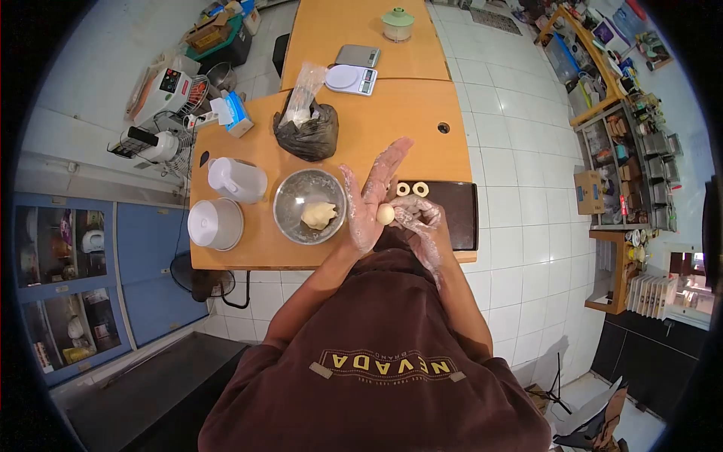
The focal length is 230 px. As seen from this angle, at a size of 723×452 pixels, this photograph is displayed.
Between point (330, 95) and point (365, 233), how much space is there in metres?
0.72

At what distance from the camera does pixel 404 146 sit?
0.32 metres

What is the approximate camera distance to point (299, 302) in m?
0.35

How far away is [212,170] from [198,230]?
236 mm

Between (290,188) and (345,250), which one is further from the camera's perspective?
(290,188)

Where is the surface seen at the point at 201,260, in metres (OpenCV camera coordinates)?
(-0.709, 0.111, 0.808)

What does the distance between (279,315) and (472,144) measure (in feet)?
5.42

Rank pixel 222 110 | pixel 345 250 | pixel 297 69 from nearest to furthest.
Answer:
pixel 345 250
pixel 222 110
pixel 297 69

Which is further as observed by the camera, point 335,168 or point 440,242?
point 335,168

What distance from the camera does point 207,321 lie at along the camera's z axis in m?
1.46

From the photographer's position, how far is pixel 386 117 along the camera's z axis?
777 mm

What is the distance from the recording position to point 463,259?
30.00 inches

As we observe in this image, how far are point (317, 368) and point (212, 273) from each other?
1.57 meters

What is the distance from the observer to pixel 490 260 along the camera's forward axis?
1437 mm

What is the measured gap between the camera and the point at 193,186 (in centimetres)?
82.2

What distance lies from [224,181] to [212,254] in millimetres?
389

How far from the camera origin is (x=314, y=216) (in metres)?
0.77

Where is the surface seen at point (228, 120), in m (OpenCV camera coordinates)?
(-0.533, -0.442, 0.699)

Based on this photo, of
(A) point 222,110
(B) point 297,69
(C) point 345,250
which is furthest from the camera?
(B) point 297,69

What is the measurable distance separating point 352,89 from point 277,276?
52.79 inches

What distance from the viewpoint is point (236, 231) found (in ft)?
2.61

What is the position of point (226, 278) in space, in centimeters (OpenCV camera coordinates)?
(-109.2, 34.3, 154.8)
